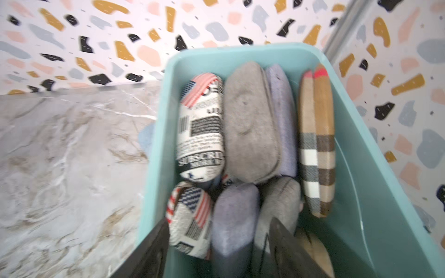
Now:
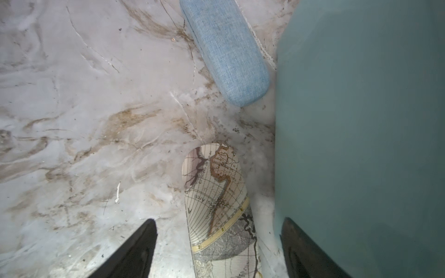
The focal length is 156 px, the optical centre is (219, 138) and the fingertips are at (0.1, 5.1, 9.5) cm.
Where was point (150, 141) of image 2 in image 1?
[128, 229]
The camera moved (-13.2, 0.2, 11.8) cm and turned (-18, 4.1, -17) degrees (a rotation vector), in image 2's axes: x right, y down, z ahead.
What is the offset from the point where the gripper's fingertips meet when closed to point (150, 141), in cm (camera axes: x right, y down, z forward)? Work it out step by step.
Same point in image 1: (128, 229)
Lens distortion: small
Corrected for the turn = (128, 229) rotated by (18, -4.1, 17) degrees = (107, 146)
Disparity in x = 107 − 150 = -43 px
Pixels from centre = 107 − 219 = -112 px
Depth = (focal length × move right − pixels from centre × move ahead) ÷ disparity = (156 × (-13.2) − (-112) × 11.8) ÷ (-43) = (-2059.2 − (-1321.6)) ÷ (-43) = -737.6 ÷ (-43) = 17.2 cm
Right of the camera = (x − centre x) × depth ÷ focal length = (150 − 219) × 17.2 ÷ 156 = -7.6 cm
Down from the camera = (y − centre y) × depth ÷ focal length = (141 − 138) × 17.2 ÷ 156 = 0.3 cm
From the fingertips = (right, down, depth) − fingertips = (-7.6, 0.3, 17.2) − (0.1, 5.1, 9.5) = (-7.7, -4.8, 7.7) cm
Between the fingers? no
